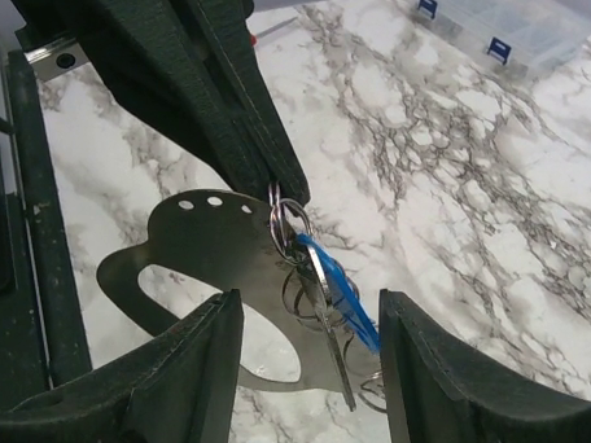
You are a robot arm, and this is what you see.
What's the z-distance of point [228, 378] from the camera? Around 0.130 m.
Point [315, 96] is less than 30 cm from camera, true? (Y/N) N.
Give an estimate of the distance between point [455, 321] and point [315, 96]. Around 0.302 m.
